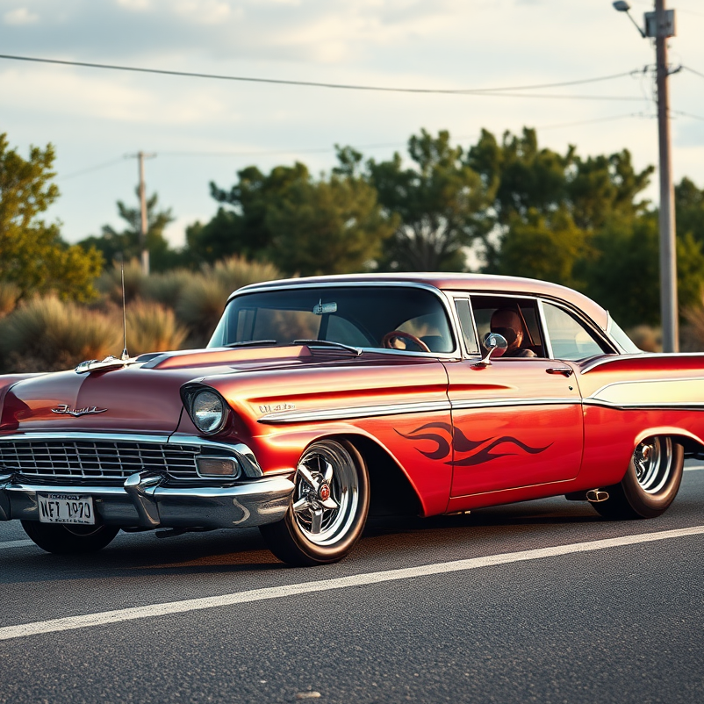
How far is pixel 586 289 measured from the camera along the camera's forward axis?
174 ft

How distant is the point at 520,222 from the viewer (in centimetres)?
7513

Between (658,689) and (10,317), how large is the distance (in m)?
20.4

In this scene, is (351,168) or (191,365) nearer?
(191,365)

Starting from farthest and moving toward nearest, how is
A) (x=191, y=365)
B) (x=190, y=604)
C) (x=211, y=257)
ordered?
(x=211, y=257) → (x=191, y=365) → (x=190, y=604)

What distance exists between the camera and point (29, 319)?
23.0 m

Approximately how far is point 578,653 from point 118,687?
1794 millimetres

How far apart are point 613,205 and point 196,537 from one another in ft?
243

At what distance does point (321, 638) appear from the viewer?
5545 mm

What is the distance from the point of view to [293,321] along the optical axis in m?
8.21

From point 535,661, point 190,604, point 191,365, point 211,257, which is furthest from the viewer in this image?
point 211,257

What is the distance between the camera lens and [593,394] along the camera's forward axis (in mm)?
8453

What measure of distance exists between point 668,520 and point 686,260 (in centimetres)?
3445

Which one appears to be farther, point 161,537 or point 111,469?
point 161,537

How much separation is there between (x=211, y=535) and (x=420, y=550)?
146 cm

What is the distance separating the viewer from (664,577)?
22.6 ft

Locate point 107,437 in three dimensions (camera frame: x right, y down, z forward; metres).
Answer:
(-1.23, 0.43, 6.76)

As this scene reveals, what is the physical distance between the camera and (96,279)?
3307 centimetres

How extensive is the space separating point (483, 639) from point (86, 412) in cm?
250

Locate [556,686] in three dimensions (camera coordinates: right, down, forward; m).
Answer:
(0.73, 1.19, 4.80)

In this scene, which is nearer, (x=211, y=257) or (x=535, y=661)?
(x=535, y=661)

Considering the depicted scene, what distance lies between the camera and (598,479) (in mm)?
8482

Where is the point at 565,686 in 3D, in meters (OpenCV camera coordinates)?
(0.76, 1.19, 4.80)
